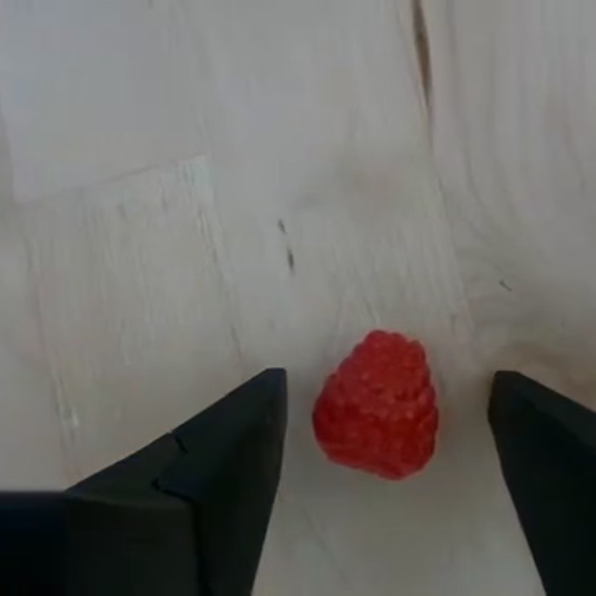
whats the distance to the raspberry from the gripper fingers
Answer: 1.6 cm.
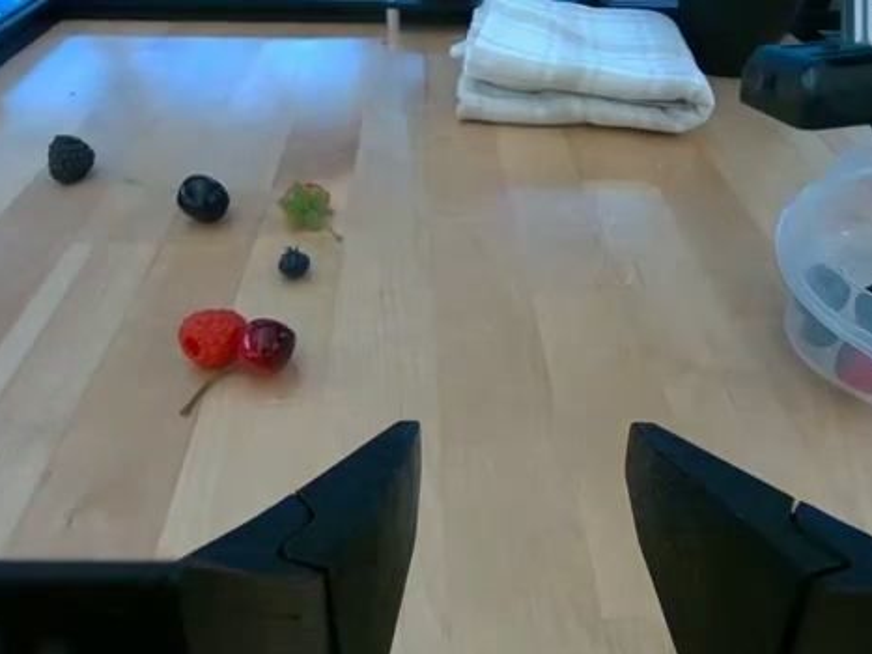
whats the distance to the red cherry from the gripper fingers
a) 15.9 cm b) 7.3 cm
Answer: a) 15.9 cm
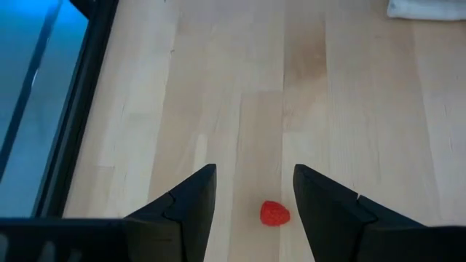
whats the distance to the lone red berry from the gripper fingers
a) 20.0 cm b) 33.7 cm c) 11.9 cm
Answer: c) 11.9 cm
